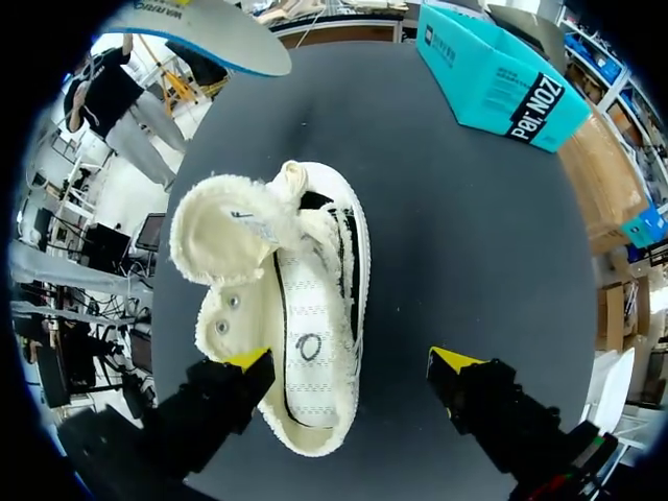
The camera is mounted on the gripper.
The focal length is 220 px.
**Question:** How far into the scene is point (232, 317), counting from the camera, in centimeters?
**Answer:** I'd say 12.3cm.

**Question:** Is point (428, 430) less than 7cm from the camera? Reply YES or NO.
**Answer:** NO

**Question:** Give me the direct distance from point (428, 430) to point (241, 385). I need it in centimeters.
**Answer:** ~21.0cm

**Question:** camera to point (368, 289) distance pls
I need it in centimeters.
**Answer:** Maybe 20.6cm.

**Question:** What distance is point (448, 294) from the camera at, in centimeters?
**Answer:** Looks like 20.0cm.

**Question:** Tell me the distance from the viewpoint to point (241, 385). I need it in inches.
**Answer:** I'd say 2.5in.

